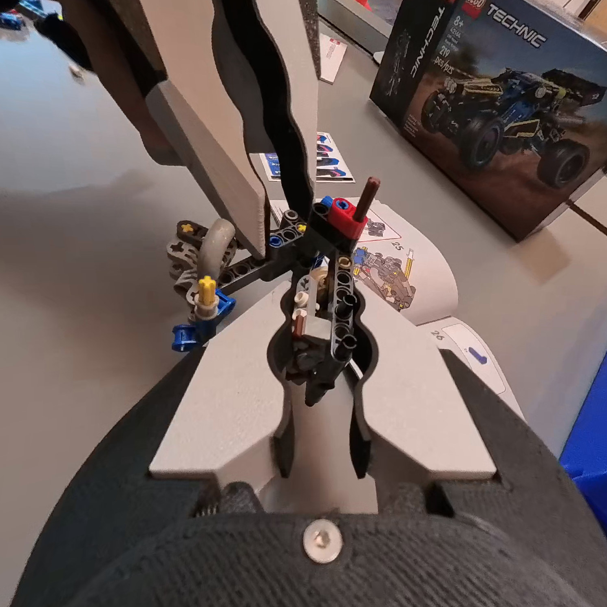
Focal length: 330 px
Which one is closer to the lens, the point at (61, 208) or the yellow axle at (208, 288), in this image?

yellow axle at (208, 288)

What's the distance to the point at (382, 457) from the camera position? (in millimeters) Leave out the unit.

68

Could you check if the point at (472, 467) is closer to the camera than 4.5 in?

Yep

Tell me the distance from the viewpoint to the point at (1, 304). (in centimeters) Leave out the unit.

18

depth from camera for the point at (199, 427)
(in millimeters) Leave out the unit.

72

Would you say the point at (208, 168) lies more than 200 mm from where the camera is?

Nope

